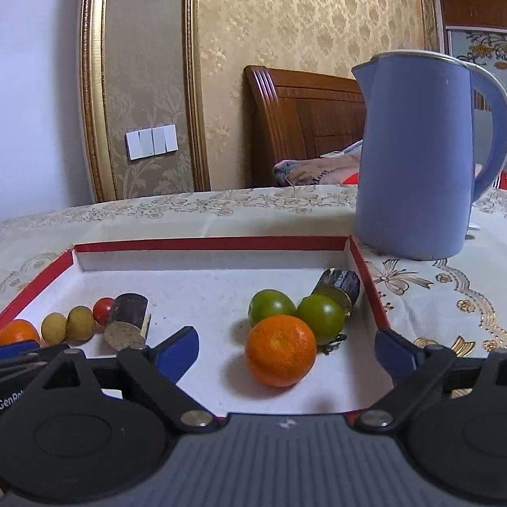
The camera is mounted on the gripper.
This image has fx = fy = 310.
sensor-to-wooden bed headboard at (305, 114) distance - 1244 millimetres
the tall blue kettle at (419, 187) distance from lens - 302 millimetres
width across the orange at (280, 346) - 43 millimetres
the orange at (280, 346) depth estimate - 170 millimetres
